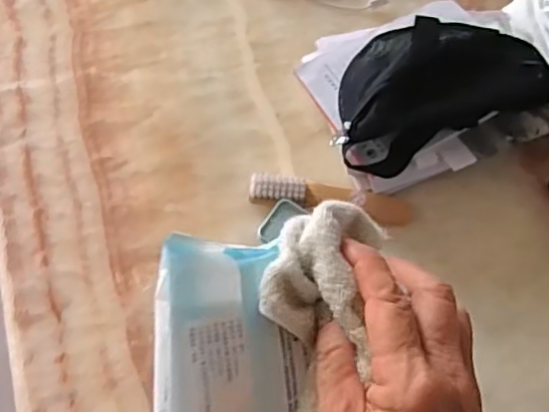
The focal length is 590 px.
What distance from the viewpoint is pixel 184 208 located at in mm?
781

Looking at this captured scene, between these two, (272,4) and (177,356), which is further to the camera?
(272,4)

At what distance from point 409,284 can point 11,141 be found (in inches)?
25.79

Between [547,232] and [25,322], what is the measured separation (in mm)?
651

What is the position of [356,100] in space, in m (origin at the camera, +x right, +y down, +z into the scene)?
(0.102, -0.135, 0.756)

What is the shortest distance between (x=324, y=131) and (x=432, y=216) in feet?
0.572

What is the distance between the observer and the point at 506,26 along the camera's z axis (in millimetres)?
858

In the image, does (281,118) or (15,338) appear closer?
(15,338)

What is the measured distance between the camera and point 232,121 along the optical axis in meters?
0.821

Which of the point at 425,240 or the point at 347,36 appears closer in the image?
the point at 425,240

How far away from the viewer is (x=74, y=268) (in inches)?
29.22

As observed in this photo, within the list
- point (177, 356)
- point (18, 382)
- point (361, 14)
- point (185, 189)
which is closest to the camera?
point (177, 356)

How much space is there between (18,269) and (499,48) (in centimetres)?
67.1

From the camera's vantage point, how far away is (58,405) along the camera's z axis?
2.259 feet

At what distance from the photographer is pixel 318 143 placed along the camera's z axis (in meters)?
0.802

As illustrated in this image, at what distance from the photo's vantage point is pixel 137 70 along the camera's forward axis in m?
0.831

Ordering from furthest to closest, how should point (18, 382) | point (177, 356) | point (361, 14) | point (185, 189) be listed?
point (361, 14), point (185, 189), point (18, 382), point (177, 356)

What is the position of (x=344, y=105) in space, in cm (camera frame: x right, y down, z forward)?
(8.9, -13.2, 77.2)

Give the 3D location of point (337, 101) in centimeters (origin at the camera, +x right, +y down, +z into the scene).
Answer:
(8.1, -13.8, 77.8)

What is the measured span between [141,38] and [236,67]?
152 mm

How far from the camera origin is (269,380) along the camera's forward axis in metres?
0.306

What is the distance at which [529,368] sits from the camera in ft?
2.424

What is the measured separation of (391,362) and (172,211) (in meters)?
0.540
